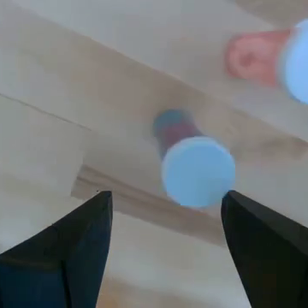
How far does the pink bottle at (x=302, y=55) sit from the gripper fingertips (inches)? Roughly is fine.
About 3 in.
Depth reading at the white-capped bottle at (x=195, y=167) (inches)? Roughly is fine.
Maybe 4 in.
